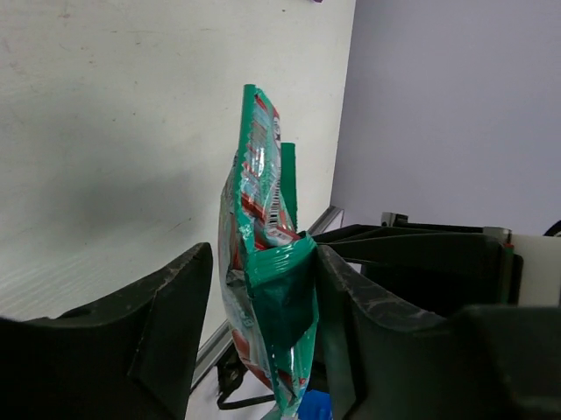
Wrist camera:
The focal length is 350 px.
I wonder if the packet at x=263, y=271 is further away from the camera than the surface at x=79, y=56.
no

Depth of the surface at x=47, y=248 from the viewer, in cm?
17.7 cm

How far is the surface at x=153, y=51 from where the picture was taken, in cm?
19.8 cm

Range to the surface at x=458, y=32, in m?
0.450 m

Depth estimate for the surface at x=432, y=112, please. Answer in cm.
51.0 cm

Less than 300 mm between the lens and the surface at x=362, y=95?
no

